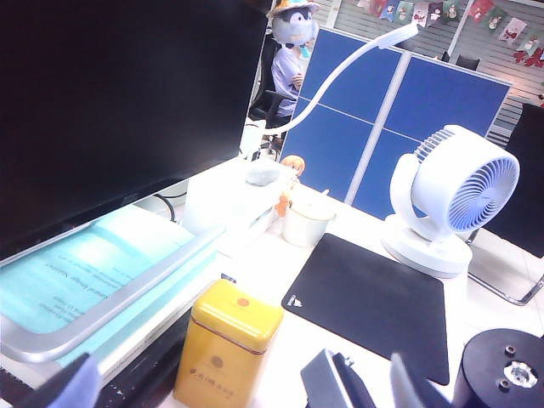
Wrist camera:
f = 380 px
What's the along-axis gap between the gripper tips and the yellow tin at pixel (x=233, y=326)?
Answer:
7.9 in.
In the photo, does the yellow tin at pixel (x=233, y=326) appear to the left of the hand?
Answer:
Yes.
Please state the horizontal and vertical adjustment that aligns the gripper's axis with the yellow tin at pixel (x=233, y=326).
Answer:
1.4 in to the left, then 7.9 in down.
